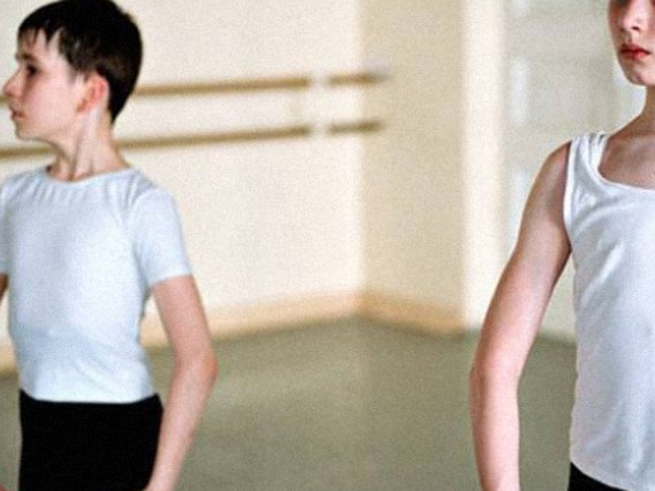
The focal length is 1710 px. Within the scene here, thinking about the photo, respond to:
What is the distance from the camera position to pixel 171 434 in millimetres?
2256

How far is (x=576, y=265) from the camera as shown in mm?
1555

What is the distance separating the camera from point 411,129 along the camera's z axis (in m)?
6.73

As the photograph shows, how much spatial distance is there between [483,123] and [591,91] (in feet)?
1.70

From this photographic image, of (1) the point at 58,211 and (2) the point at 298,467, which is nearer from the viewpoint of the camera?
(1) the point at 58,211

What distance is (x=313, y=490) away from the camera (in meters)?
4.41

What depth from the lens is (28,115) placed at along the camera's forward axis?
97.3 inches

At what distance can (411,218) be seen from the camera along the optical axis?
22.2 feet

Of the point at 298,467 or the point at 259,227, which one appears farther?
the point at 259,227

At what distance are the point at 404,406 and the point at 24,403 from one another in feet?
9.96

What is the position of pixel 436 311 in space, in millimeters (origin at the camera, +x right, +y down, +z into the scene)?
(423, 259, 6664)

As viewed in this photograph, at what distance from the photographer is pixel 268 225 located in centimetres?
674

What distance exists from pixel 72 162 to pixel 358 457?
241 cm

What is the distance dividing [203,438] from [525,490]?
110 centimetres

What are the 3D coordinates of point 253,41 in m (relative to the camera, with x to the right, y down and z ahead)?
(-0.28, -0.78, 6.59)

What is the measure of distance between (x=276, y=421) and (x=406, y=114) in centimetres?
194

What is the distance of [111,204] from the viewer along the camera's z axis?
2376mm

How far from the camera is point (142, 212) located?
7.75ft

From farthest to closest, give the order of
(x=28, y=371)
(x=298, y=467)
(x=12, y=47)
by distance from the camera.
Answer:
(x=12, y=47)
(x=298, y=467)
(x=28, y=371)

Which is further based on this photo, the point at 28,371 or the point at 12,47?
the point at 12,47

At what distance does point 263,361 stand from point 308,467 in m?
1.49

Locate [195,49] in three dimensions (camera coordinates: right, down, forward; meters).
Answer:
(-0.49, -0.73, 6.43)

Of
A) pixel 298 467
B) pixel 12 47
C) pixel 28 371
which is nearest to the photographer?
pixel 28 371
